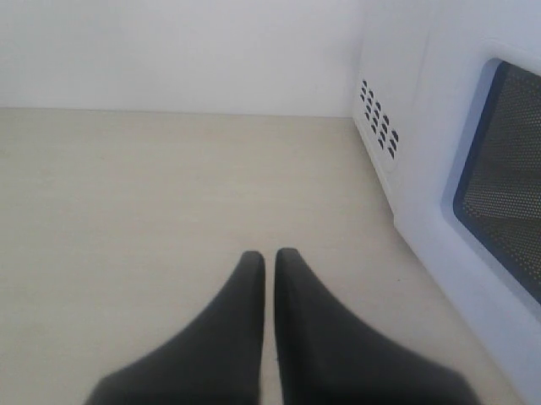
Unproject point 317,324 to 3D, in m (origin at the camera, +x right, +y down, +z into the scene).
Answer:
(0.009, 0.025, 0.075)

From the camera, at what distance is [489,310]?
1.022ft

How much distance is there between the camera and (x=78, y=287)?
1.205 ft

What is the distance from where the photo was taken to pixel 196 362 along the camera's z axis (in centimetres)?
6.1

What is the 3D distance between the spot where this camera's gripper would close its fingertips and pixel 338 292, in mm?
268

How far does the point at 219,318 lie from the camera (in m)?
0.078

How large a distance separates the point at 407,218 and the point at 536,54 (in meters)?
0.190

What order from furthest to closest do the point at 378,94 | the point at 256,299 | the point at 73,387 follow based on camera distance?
the point at 378,94
the point at 73,387
the point at 256,299

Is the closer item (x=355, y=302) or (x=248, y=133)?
(x=355, y=302)

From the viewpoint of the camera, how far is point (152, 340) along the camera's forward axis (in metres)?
0.325

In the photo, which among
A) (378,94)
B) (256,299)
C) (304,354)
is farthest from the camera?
(378,94)

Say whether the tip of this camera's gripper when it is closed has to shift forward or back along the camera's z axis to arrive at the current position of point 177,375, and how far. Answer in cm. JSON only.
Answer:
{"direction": "back", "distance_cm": 6.3}

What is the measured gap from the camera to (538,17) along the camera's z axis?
0.262 m

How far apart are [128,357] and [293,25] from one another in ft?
1.575

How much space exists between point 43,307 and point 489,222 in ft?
1.194

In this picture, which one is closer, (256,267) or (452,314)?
(256,267)

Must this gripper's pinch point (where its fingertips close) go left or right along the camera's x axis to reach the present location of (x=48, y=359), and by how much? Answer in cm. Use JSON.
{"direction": "left", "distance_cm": 16.3}

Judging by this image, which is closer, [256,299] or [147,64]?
[256,299]

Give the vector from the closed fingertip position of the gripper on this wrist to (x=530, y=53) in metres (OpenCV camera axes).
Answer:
(0.164, -0.115, 0.147)

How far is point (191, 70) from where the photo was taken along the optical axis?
0.644 m

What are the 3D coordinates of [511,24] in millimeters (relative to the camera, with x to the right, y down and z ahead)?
(162, -106, 280)

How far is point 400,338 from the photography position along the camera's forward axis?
0.335 metres

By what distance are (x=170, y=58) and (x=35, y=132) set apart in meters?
0.224

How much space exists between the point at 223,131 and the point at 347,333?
0.584 metres

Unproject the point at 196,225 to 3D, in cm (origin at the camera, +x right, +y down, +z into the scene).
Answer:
(-7.8, 4.5, 44.5)

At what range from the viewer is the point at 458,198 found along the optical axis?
34.9 cm

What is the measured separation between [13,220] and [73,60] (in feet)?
0.990
